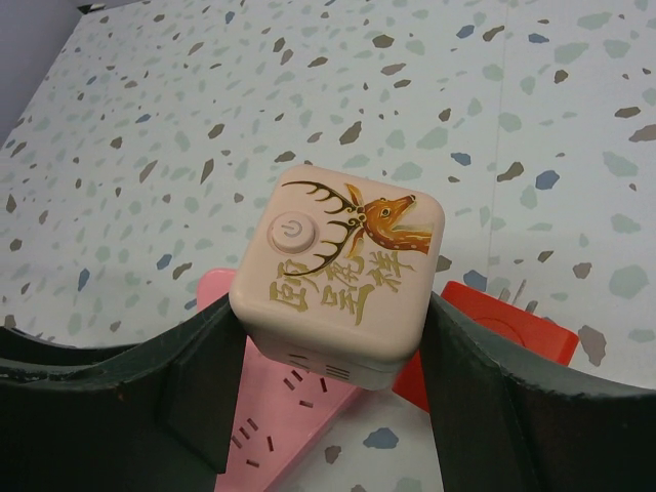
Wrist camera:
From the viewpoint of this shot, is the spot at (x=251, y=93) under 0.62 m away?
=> yes
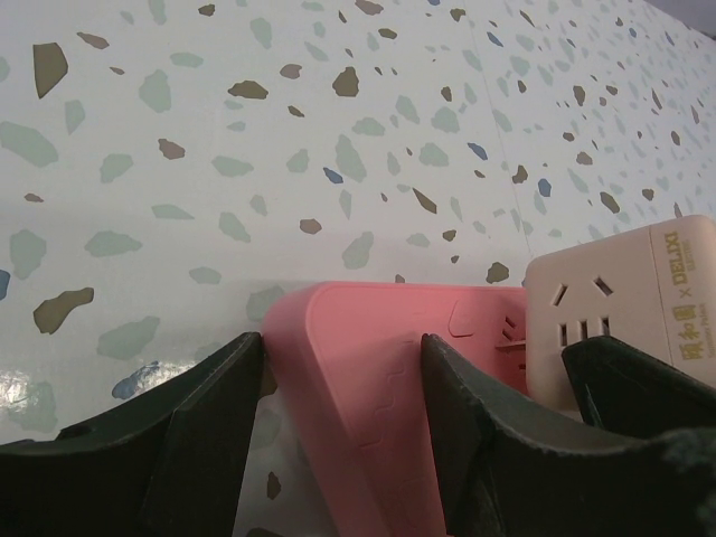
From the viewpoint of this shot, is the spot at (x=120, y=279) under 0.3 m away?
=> yes
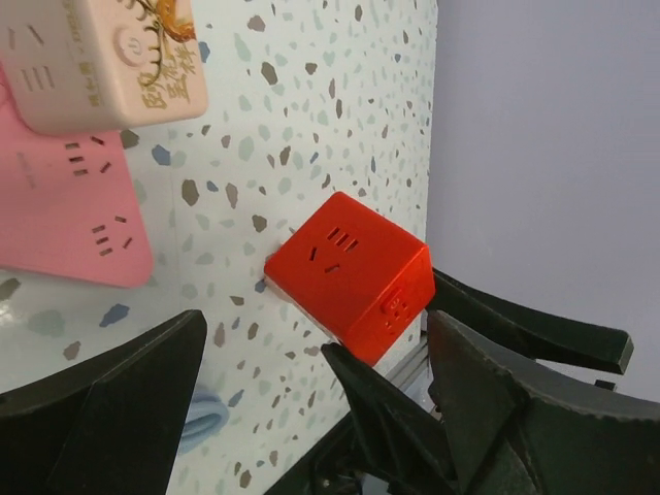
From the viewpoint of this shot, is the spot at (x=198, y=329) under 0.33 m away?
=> yes
